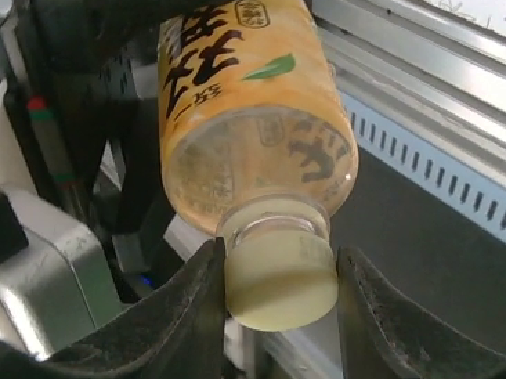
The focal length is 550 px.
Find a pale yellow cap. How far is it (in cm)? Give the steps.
Location: (279, 267)
Edge pixels: (271, 197), (286, 329)
Size in the image = √((286 − 271)² + (329 − 197)²) = 133 px
Physical size ≈ 3.4 cm
Distance = focal length × physical size / size in the image = 550 × 3.4 / 133 = 14.1 cm
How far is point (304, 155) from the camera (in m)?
0.17
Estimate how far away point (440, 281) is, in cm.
44.1
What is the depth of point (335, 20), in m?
0.41
